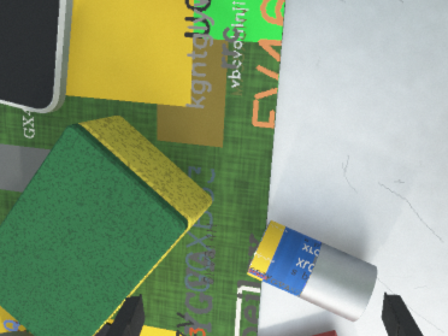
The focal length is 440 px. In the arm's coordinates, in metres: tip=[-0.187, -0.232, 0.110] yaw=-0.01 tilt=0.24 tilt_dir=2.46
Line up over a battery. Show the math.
Battery: pixel (313, 271)
Spot straight below the gripper: (279, 256)
Error right in the picture ~ 0.014 m
Error up in the picture ~ -0.006 m
Picture right, in the arm's axes = (cos(yaw), sin(yaw)) = (cos(-0.01), sin(-0.01)) = (1.000, -0.010)
Picture up, in the arm's axes = (-sin(yaw), cos(yaw)) = (0.010, 1.000)
Move = error right * picture right + error up * picture up = 0.014 * (1.000, -0.010) + (-0.006) * (0.010, 1.000) = (0.014, -0.006) m
New position = tip + move = (-0.187, -0.232) + (0.014, -0.006) = (-0.173, -0.238) m
Length of the move = sqrt(0.014**2 + (-0.006)**2) = 0.015 m
Lined up to begin with (within 0.02 m)? 0.015 < 0.02, so yes
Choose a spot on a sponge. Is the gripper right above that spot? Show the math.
Sponge: pixel (87, 233)
Spot straight below the gripper: (279, 256)
Error right in the picture ~ -0.077 m
Error up in the picture ~ 0.011 m
Picture right, in the arm's axes = (cos(yaw), sin(yaw)) = (cos(-0.01), sin(-0.01)) = (1.000, -0.010)
Picture up, in the arm's axes = (-sin(yaw), cos(yaw)) = (0.010, 1.000)
Move = error right * picture right + error up * picture up = -0.077 * (1.000, -0.010) + 0.011 * (0.010, 1.000) = (-0.077, 0.012) m
New position = tip + move = (-0.187, -0.232) + (-0.077, 0.012) = (-0.264, -0.220) m
Length of the move = sqrt((-0.077)**2 + 0.012**2) = 0.078 m
Lined up (within 0.02 m)? 0.078 >= 0.02, so no
